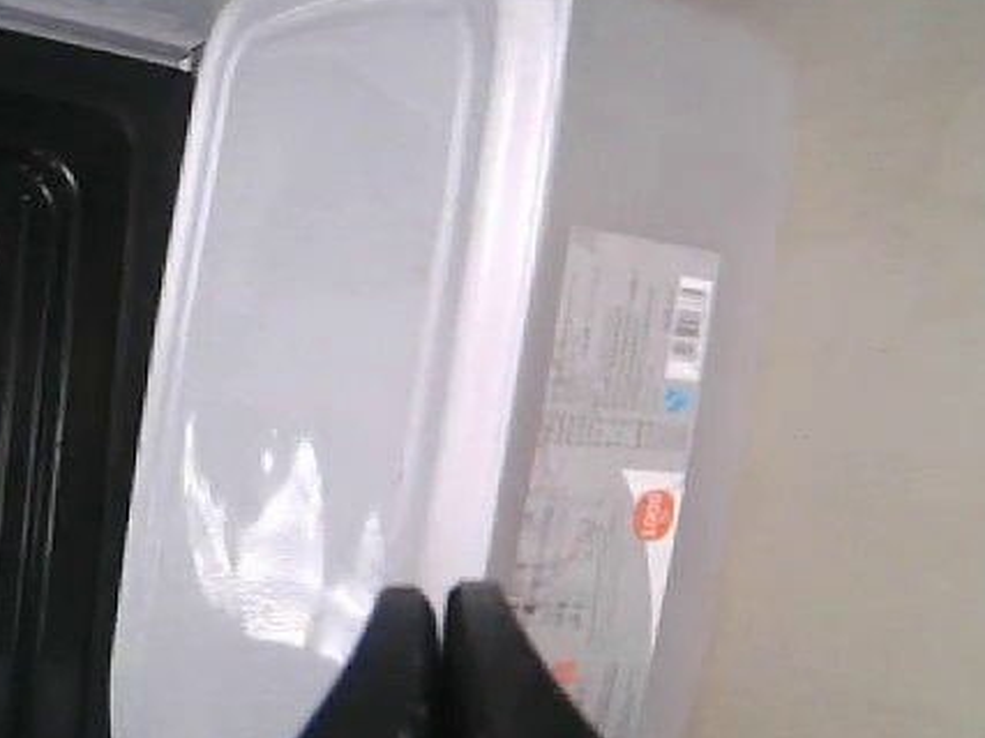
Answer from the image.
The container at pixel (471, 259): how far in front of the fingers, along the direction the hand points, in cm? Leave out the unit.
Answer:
5.3
